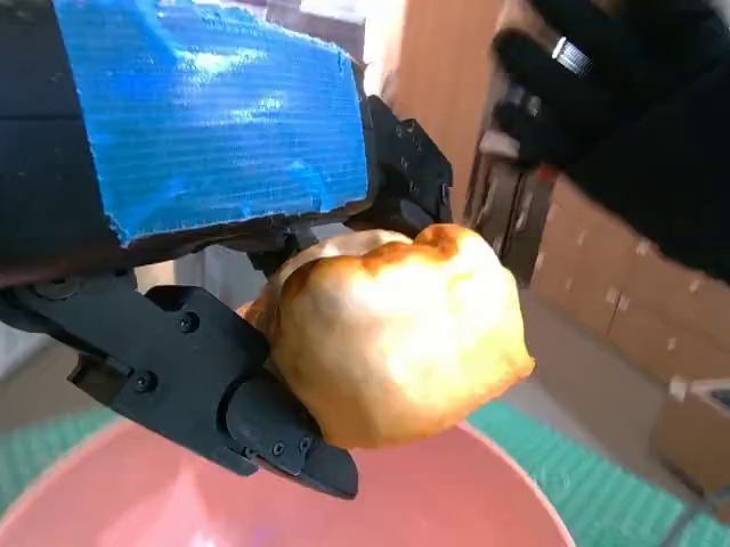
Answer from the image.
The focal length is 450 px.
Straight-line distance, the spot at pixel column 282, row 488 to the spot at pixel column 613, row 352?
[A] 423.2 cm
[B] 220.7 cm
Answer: B
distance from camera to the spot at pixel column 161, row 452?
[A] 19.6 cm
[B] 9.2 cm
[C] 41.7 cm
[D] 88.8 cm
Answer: A
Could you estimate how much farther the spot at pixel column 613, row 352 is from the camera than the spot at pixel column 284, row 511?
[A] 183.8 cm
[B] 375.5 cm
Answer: A
